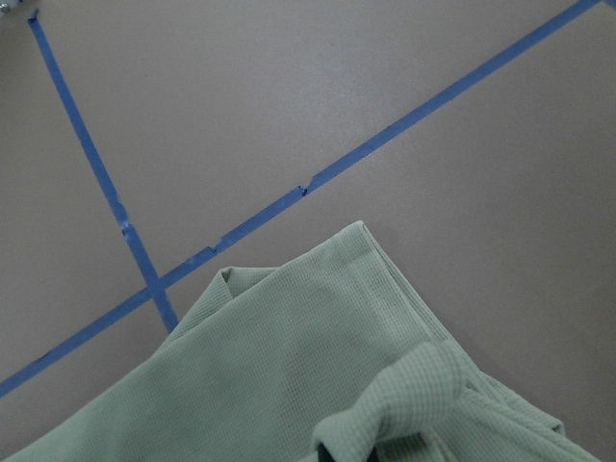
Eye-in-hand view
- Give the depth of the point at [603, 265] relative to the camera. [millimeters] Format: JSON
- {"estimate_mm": 262}
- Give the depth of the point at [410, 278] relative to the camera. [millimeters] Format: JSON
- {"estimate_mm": 284}
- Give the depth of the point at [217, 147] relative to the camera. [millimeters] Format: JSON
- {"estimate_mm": 351}
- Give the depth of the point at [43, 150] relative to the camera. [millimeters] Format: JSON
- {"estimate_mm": 390}
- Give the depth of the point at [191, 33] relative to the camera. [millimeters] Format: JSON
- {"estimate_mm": 406}
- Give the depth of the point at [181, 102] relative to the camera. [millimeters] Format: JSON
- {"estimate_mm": 377}
